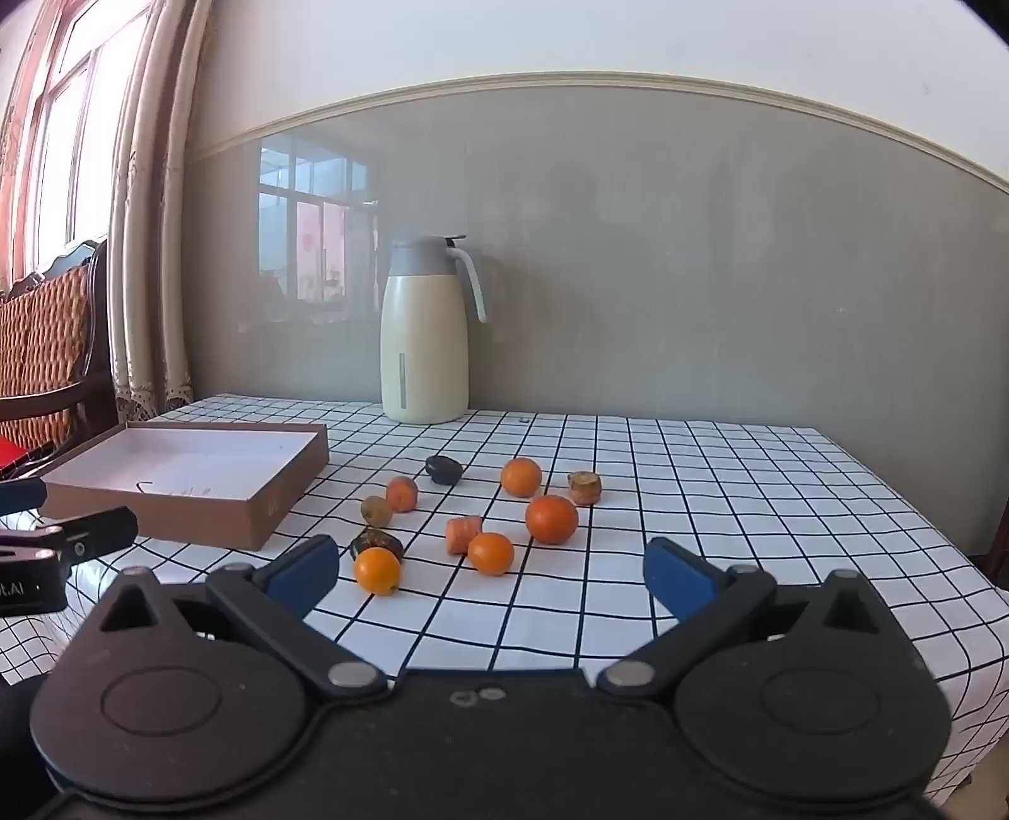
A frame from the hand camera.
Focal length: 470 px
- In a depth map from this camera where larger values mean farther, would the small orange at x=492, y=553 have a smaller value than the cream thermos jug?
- Yes.
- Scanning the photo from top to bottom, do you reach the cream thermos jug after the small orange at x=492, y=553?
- No.
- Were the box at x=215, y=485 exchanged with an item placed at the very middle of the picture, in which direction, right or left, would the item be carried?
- Left.
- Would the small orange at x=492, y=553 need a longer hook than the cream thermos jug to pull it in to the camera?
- No.
